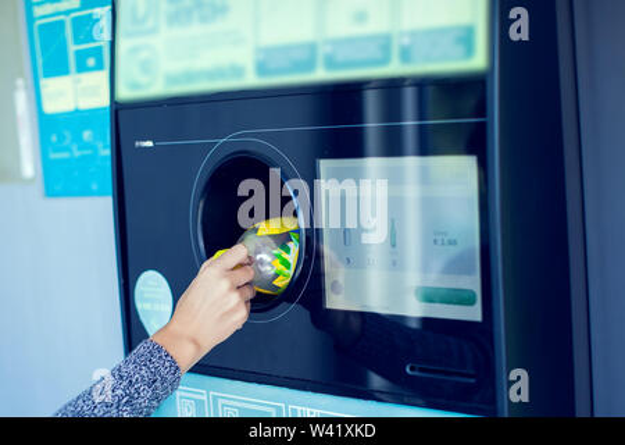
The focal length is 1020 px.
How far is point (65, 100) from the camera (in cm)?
135.7
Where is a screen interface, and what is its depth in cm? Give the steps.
Pixel: (402, 235)
Edge pixels: (329, 160), (481, 320)
Size in the image = √((481 - 329)² + (320 - 160)²) = 221 px
Real size ≈ 20.3 cm
Distance from the camera = focal length · real size / size in the image = 1020 · 20.3 / 221 = 93.7 cm
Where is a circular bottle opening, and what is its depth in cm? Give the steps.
Pixel: (229, 206)
Edge pixels: (231, 157), (261, 310)
Size in the image = √((261 - 231)² + (310 - 157)²) = 156 px
Real size ≈ 16.3 cm
Distance from the camera = focal length · real size / size in the image = 1020 · 16.3 / 156 = 106.6 cm
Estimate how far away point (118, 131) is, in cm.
110.7
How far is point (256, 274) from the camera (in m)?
1.023
